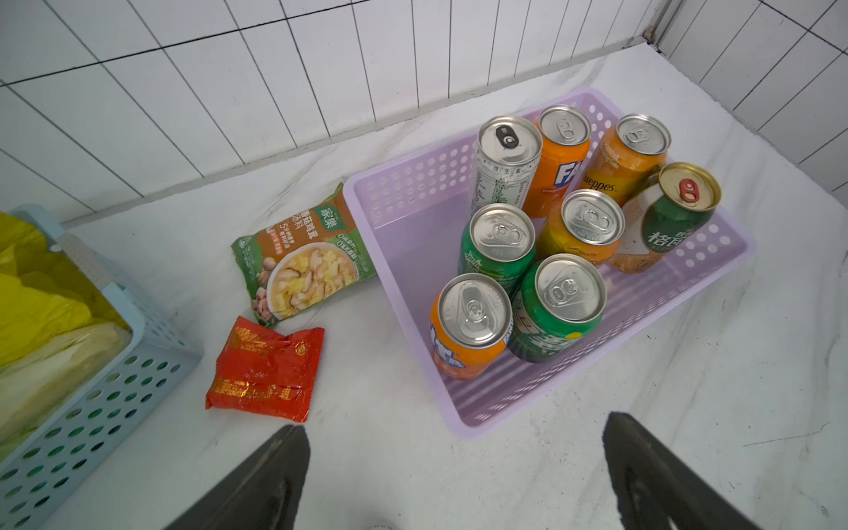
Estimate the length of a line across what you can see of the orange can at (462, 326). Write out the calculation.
True size ≈ 5.8 cm
Edge pixels: (430, 326), (512, 326)
Apparent size = 512 - 430 = 82 px
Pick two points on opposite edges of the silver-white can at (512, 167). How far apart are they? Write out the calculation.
True size ≈ 5.0 cm
Edge pixels: (474, 164), (535, 169)
Apparent size = √((535 - 474)² + (169 - 164)²) = 61 px
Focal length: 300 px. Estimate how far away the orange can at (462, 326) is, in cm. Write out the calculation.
Distance from the camera = focal length × true size / apparent size = 300 × 5.8 / 82 = 21.2 cm
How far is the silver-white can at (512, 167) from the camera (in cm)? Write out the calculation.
Distance from the camera = focal length × true size / apparent size = 300 × 5.0 / 61 = 24.6 cm
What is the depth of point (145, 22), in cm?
29.2
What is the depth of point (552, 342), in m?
0.233
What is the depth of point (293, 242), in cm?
34.7
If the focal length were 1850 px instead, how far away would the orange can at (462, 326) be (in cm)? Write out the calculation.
Distance from the camera = focal length × true size / apparent size = 1850 × 5.8 / 82 = 130.9 cm
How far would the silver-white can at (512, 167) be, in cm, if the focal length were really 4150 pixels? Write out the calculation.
Distance from the camera = focal length × true size / apparent size = 4150 × 5.0 / 61 = 340.2 cm
